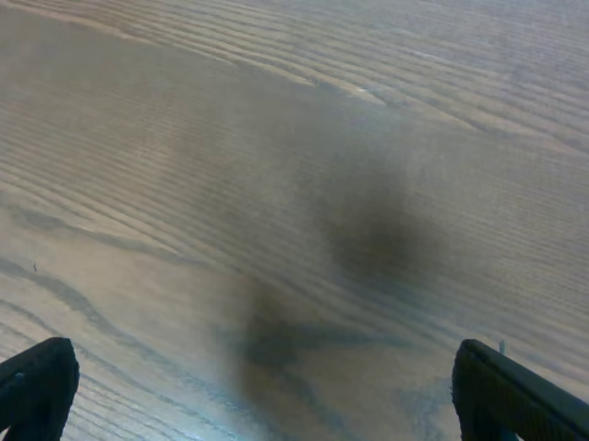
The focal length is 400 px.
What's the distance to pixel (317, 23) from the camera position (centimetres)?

38 centimetres or so.

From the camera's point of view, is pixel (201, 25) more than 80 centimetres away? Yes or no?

No.

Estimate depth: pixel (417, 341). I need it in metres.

Close to 0.26 metres.

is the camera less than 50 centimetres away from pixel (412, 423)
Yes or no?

Yes.

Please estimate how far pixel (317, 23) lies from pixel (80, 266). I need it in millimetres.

About 298 millimetres apart.

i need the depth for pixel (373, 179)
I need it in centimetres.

Somewhere near 31 centimetres.

